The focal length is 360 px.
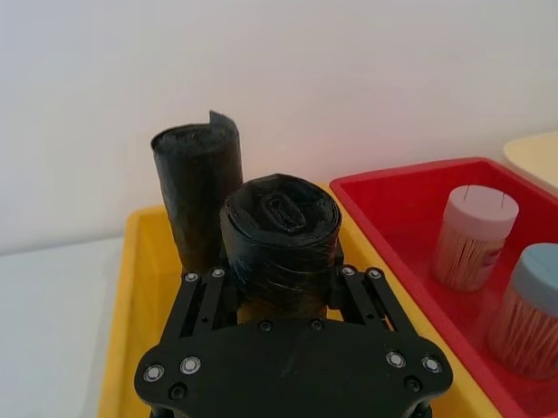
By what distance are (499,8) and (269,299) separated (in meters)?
0.42

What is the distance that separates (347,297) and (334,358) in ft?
0.15

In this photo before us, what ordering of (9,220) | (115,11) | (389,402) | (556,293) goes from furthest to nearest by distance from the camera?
(9,220) → (115,11) → (556,293) → (389,402)

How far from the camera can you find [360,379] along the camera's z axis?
10.3 centimetres

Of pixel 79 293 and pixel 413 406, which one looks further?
pixel 79 293

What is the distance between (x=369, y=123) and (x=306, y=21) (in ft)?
0.45

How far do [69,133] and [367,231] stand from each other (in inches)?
12.21

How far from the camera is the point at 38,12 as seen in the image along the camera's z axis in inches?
11.73

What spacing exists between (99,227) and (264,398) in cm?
39.6

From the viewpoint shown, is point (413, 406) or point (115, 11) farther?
point (115, 11)

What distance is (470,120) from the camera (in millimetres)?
454

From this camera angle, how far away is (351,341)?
0.12 metres

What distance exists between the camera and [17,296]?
35.2cm

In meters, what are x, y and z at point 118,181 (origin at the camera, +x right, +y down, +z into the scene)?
(-0.180, -0.031, 0.397)

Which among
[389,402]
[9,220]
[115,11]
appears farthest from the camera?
[9,220]

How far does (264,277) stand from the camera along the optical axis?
0.14 m

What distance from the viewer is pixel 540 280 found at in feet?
0.82

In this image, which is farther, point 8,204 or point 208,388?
point 8,204

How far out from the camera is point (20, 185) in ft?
1.23

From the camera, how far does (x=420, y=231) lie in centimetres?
43.8

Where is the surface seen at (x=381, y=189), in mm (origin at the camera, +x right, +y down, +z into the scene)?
(117, -22, 409)

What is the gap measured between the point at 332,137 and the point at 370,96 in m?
0.06

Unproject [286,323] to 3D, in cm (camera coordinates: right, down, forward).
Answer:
(0.3, 3.9, 12.2)
